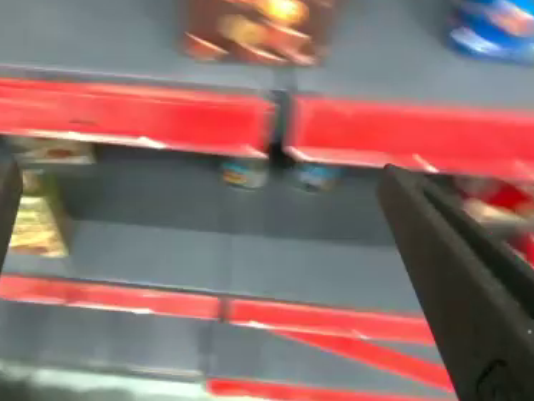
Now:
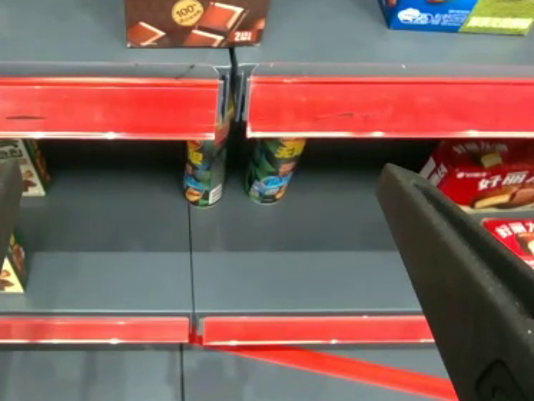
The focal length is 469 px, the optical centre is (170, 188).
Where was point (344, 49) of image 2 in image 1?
[407, 79]
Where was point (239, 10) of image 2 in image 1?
[304, 37]
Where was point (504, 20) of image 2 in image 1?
out of view
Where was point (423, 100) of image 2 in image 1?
[483, 139]
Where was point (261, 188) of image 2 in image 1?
[305, 178]
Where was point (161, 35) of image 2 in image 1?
[223, 53]
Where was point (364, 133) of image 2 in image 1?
[417, 165]
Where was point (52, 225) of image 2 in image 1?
[95, 196]
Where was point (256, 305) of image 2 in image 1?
[287, 294]
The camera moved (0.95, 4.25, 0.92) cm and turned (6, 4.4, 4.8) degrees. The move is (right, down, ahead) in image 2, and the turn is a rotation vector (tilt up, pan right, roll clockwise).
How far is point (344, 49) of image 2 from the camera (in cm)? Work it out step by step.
In image 1: (407, 79)
Lens distortion: small
With the camera's turn undone = (407, 79) rotated by (-6, -4.4, -4.8) degrees = (352, 116)
Parallax in y = 116 - 49 = 67 px
Pixels from centre = 116 - 188 = -72 px
Depth = (focal length * move down - pixels from centre * move ahead) / parallax = (469 * 4.25 - (-72) * 0.92) / 67 = (1993.25 - (-66.24)) / 67 = 2059.49 / 67 = 30.7 cm
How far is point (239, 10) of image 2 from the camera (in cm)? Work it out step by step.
In image 1: (304, 37)
Lens distortion: small
With the camera's turn undone = (304, 37) rotated by (-6, -4.4, -4.8) degrees = (252, 83)
Parallax in y = 83 - 10 = 73 px
Pixels from centre = 83 - 188 = -105 px
Depth = (focal length * move down - pixels from centre * move ahead) / parallax = (469 * 4.25 - (-105) * 0.92) / 73 = (1993.25 - (-96.6)) / 73 = 2089.85 / 73 = 28.6 cm
